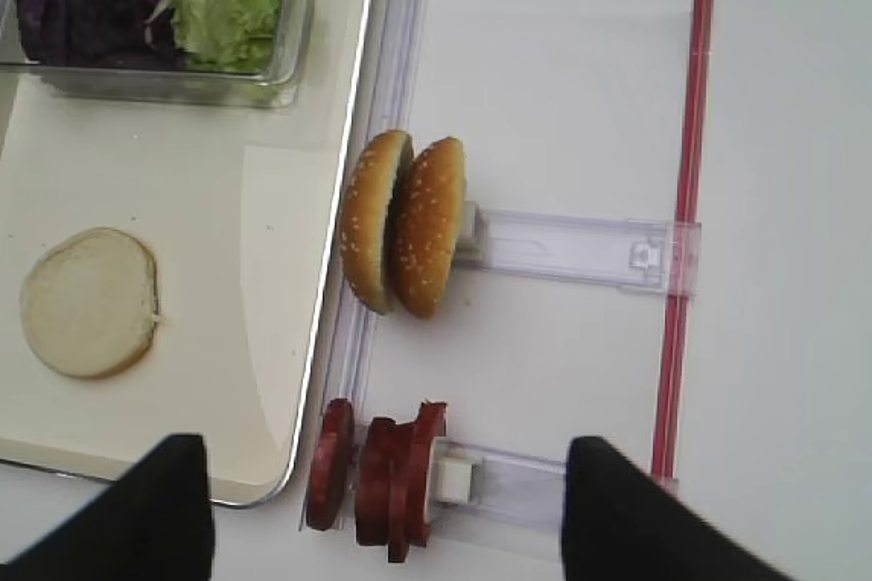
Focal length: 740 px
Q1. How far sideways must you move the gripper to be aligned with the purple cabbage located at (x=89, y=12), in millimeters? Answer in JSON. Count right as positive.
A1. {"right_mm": -183}

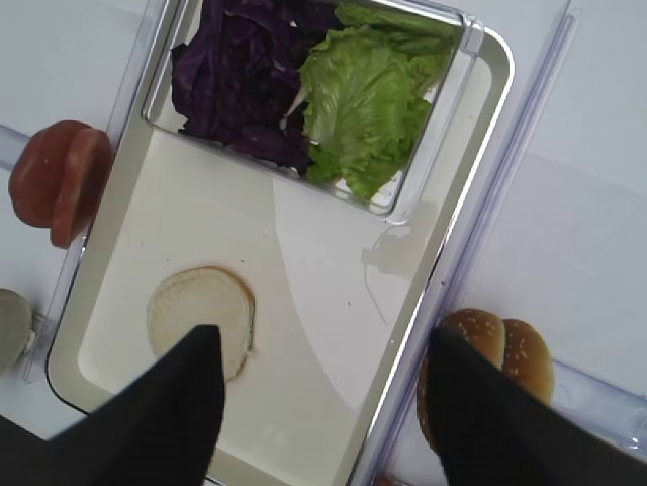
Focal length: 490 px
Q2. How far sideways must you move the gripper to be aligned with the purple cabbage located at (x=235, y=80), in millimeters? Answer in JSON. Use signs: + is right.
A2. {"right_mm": -63}

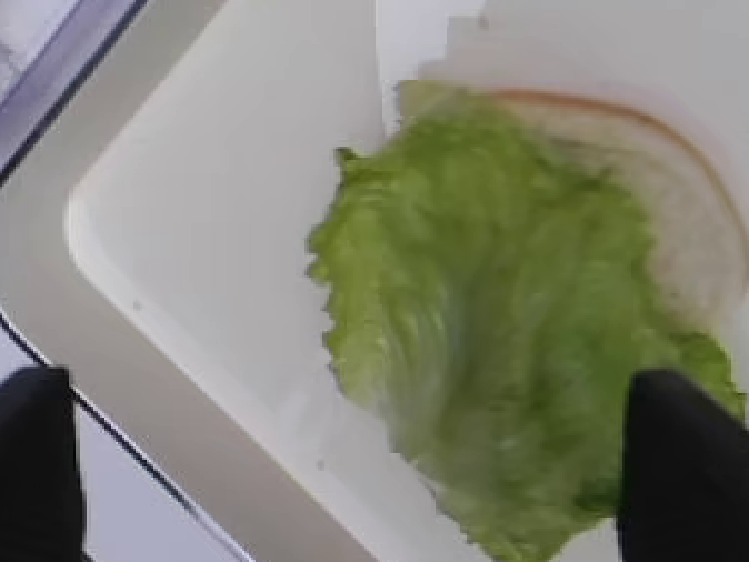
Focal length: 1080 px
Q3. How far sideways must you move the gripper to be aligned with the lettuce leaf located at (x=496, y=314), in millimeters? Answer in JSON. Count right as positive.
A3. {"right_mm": 30}

